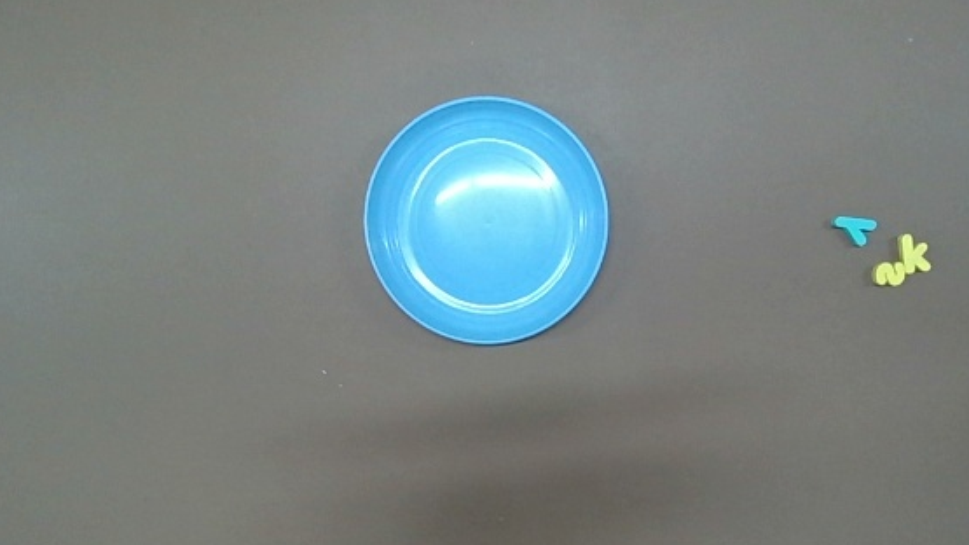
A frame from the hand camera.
Prompt: For a two-finger grasp, how wide is the blue plate at pixel (484, 196)?
Response: ~19.5 cm

Prompt: Estimate the distance between the camera and the blue plate at pixel (484, 196).
Response: ~56.0 cm

